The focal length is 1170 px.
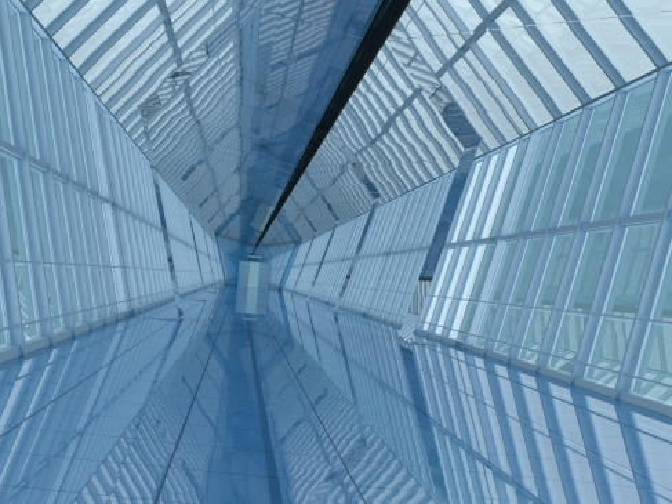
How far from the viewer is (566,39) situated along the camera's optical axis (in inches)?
551

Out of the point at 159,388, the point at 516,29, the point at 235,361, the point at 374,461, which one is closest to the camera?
the point at 374,461

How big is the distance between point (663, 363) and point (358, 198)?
16.7 meters

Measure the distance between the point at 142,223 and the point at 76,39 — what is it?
763cm

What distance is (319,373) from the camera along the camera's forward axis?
48.4ft

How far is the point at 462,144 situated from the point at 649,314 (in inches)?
464

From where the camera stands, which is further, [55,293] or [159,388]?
[55,293]

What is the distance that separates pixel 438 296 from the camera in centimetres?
2596

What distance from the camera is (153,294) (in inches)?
1004

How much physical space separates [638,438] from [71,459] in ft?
19.1

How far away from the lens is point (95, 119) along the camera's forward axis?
81.9 ft

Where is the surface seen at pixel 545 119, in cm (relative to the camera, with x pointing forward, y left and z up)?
(2334, -409, 254)

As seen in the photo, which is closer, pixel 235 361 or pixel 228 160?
pixel 235 361

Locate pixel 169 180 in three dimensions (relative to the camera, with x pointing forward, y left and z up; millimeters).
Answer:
(44557, 6214, 2573)

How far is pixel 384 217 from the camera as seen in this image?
4516cm

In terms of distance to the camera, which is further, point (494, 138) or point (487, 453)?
point (494, 138)

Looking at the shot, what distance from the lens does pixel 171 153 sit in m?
35.2

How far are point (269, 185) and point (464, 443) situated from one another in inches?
1079

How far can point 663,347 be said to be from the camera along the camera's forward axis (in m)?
30.7

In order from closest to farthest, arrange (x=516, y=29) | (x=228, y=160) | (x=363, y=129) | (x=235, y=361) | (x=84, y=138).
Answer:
(x=516, y=29) → (x=235, y=361) → (x=363, y=129) → (x=84, y=138) → (x=228, y=160)

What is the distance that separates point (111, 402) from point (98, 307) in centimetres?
1113

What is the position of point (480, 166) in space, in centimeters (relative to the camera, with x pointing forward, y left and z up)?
(2609, -313, 184)

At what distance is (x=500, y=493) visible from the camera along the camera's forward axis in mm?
7205
